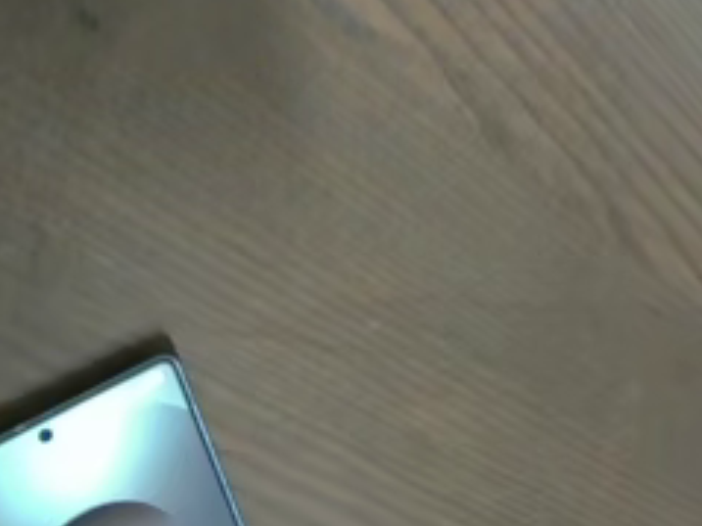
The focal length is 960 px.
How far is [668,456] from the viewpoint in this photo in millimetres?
421

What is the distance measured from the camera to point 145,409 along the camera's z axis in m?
0.27

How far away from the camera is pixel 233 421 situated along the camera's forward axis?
0.958 ft

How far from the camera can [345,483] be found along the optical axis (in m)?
0.32

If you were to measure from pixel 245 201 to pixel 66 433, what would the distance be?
84 mm

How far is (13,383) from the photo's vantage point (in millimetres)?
255

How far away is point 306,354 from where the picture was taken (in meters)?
0.31

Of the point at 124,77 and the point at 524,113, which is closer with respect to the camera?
the point at 124,77

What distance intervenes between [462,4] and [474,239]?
0.284 feet

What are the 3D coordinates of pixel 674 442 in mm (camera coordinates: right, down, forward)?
(147, 81, 424)

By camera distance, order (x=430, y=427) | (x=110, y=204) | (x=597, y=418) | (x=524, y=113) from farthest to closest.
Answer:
(x=597, y=418)
(x=524, y=113)
(x=430, y=427)
(x=110, y=204)

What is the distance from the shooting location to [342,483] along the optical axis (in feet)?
1.03

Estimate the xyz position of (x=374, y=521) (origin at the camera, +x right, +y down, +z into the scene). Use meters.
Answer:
(0.009, 0.086, 0.324)

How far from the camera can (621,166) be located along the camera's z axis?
400 millimetres

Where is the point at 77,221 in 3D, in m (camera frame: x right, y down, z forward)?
(-0.072, -0.011, 0.263)

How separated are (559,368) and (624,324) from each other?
45 mm

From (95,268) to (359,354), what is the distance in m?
0.09

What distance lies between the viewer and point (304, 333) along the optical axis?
306mm

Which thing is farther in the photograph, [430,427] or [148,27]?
[430,427]

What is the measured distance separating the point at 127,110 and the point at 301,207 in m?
0.06

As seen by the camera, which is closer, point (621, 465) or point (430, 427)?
point (430, 427)

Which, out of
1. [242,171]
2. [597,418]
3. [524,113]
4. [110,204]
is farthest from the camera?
[597,418]

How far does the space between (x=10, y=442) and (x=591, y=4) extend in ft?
0.91
